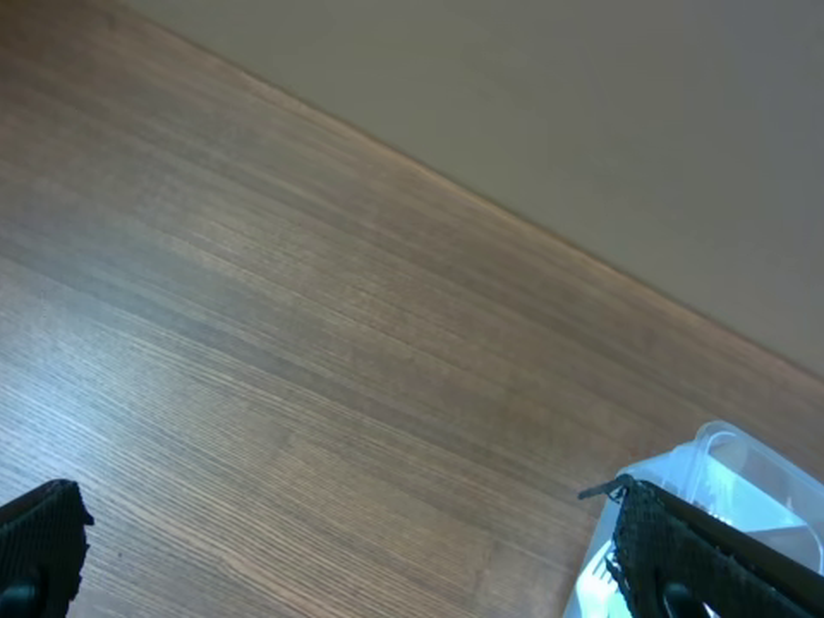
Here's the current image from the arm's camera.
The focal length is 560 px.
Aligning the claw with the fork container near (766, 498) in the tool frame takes 0.286 m right and 0.213 m down.
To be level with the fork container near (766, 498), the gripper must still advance 0.216 m.
